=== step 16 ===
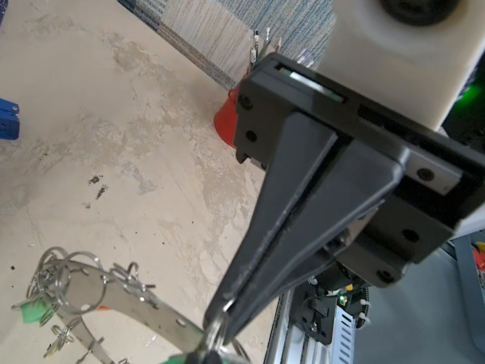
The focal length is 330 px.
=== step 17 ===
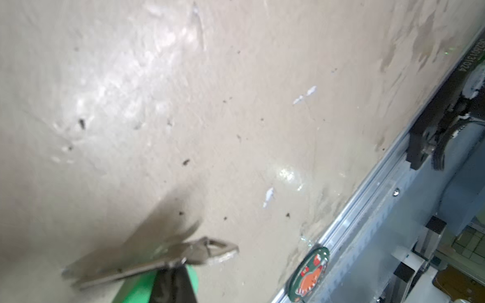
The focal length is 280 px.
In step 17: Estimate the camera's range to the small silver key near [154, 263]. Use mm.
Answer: 92
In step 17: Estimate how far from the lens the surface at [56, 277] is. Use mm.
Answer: 73
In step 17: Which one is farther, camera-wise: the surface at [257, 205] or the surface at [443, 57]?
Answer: surface at [443, 57]
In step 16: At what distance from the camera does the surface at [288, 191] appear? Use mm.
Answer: 121
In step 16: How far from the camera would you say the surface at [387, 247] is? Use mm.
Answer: 159
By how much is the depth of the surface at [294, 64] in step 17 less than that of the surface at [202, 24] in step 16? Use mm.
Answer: 578
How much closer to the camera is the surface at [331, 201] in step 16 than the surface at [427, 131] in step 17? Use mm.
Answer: 188
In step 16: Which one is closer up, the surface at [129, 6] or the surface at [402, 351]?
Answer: surface at [402, 351]
